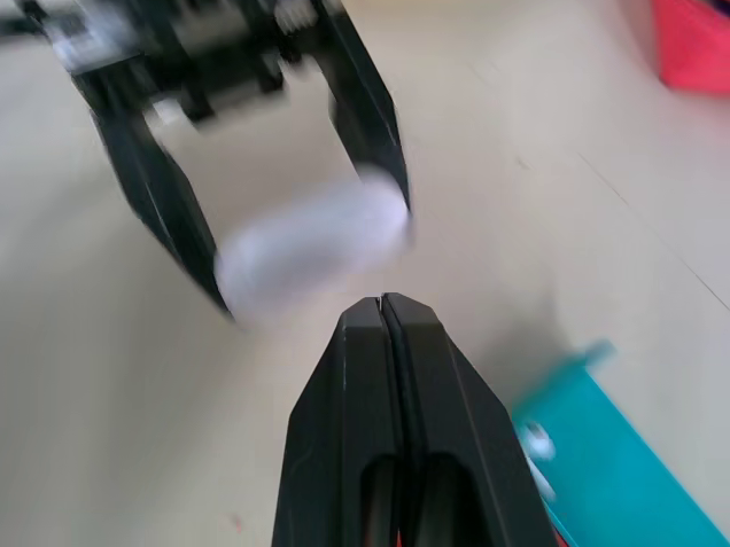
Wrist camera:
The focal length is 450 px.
Can you measure the surface at (377, 379) to the surface at (334, 231)?
(1) 13 cm
(2) 6 cm
(3) 54 cm
(4) 27 cm

(2) 6 cm

Compute the depth of the surface at (405, 379) in camera coordinates.
(1) 14 cm
(2) 3 cm
(3) 7 cm
(4) 2 cm

(3) 7 cm

Tell me the distance from the viewpoint to the surface at (334, 231).
(1) 42 cm
(2) 79 cm
(3) 12 cm
(4) 23 cm

(3) 12 cm

How far are the surface at (612, 193) and the surface at (122, 80) from each other?
(1) 28 cm
(2) 3 cm
(3) 7 cm
(4) 14 cm

(1) 28 cm

how far apart the surface at (171, 25) and the surface at (398, 420)
(1) 104 cm
(2) 50 cm
(3) 25 cm
(4) 12 cm

(4) 12 cm

Please tell me the depth of the surface at (398, 420) as seen from the camera.
(1) 6 cm
(2) 3 cm

(1) 6 cm

